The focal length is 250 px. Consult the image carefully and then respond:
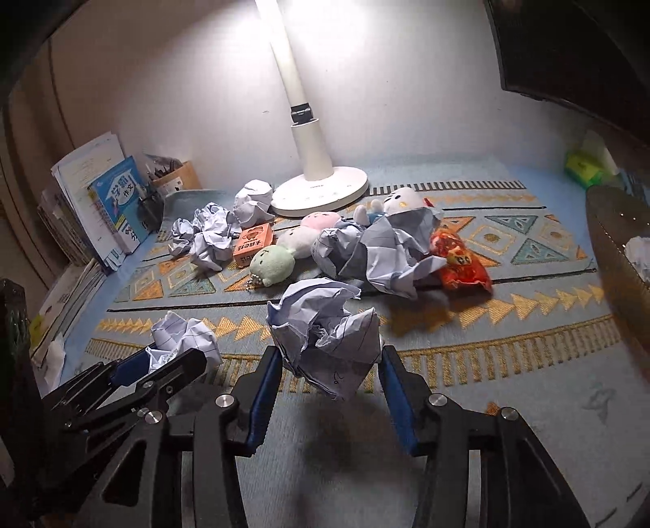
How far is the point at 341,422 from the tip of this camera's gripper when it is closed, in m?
0.05

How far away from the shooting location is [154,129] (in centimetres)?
37.6

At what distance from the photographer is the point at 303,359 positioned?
0.317 ft

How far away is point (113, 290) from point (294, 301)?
1.573ft

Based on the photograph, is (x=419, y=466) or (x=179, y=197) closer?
(x=419, y=466)

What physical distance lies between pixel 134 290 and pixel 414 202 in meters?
0.43

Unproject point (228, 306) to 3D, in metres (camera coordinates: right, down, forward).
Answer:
(-0.100, 0.019, 0.239)

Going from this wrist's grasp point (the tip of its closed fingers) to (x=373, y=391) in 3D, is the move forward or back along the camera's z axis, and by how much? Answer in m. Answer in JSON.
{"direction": "forward", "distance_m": 0.019}

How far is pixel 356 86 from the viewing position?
1.037 ft

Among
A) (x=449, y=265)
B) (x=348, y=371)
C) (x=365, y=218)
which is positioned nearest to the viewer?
(x=348, y=371)

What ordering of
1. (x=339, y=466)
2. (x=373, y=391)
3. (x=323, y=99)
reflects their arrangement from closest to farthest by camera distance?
(x=339, y=466), (x=373, y=391), (x=323, y=99)

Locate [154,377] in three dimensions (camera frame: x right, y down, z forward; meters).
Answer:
(-0.100, 0.052, 0.113)

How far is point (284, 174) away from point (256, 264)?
0.976 feet

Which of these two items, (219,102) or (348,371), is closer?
(348,371)

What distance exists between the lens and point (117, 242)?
1.410 ft

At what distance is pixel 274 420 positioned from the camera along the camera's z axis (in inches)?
5.83

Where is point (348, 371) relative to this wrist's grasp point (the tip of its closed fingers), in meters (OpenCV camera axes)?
(0.007, -0.003, -0.031)

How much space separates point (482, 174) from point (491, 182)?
1.18 inches

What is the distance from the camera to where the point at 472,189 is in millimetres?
296

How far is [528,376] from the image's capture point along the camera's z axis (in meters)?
0.12

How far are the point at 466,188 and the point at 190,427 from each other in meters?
0.39

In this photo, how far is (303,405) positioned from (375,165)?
406mm

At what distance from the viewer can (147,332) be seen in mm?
243

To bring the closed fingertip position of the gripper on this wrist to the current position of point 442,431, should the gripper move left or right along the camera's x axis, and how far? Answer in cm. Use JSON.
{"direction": "right", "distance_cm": 3.2}

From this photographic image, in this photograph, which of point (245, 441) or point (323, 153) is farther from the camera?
point (323, 153)

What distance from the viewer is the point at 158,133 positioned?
384 mm

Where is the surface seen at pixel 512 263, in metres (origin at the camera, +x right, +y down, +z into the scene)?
(0.176, -0.024, 0.191)
